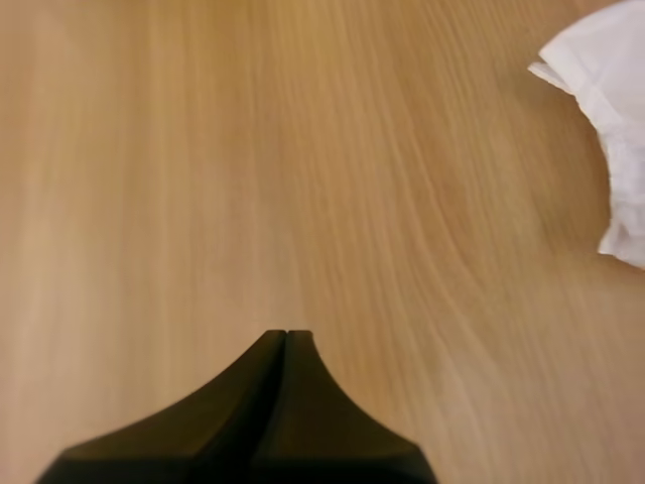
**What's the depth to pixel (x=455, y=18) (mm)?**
249 mm

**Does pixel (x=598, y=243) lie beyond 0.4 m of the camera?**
no

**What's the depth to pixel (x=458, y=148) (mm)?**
230 mm

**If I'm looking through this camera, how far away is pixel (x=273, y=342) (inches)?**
4.3 in

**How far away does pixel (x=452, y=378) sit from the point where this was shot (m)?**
0.203 m

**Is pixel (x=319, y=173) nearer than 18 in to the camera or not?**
yes

